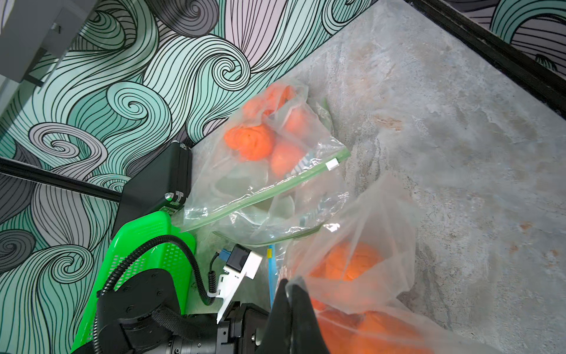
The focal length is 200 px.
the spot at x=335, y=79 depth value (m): 0.44
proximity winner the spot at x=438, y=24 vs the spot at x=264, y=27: spot at x=438, y=24
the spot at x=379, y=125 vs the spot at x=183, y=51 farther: spot at x=183, y=51
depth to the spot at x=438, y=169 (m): 0.27
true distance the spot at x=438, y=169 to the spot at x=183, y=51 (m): 0.60
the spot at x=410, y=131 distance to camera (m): 0.31
